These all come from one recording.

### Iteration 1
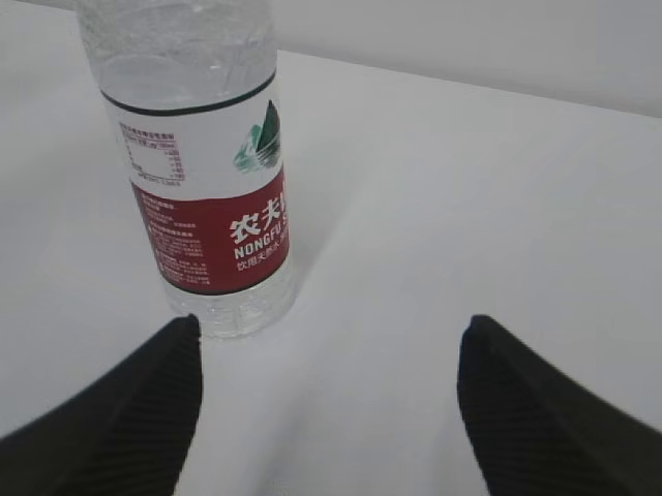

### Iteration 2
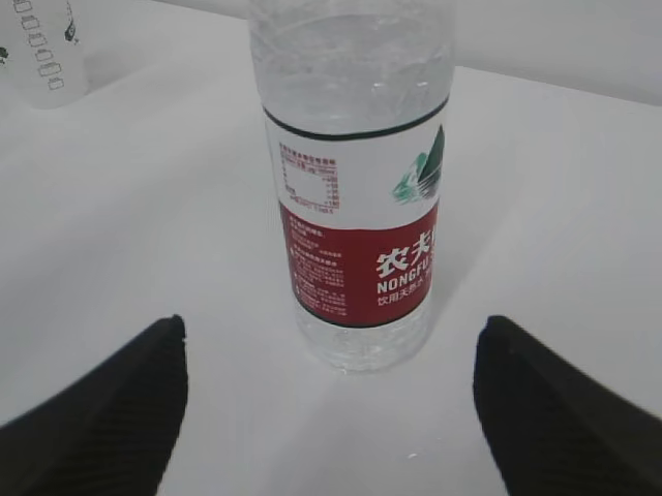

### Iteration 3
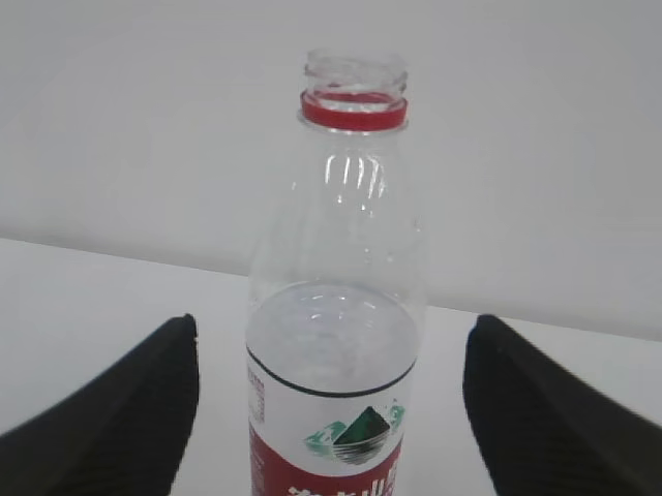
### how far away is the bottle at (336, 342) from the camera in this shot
16.0 cm

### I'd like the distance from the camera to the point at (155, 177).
44.3 cm

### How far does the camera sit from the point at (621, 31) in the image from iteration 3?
32.7 cm

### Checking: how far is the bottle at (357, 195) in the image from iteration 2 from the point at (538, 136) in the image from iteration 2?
25.7 cm

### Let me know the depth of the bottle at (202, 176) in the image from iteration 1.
17.7 cm

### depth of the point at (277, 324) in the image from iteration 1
25.1 cm

